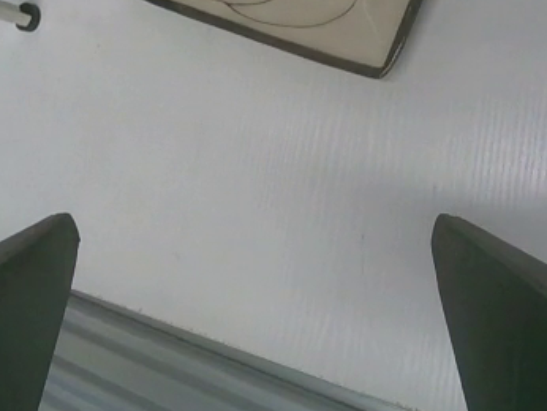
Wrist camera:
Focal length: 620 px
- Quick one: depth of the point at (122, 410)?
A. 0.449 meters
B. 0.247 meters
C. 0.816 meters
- A.
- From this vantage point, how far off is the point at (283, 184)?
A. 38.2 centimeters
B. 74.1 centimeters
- A.
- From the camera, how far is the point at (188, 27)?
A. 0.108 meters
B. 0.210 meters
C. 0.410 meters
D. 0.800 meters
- C.
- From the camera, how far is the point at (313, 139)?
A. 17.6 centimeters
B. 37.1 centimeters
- B.
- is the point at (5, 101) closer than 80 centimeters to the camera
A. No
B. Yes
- B.
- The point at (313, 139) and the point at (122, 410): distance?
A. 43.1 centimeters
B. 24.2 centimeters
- B.
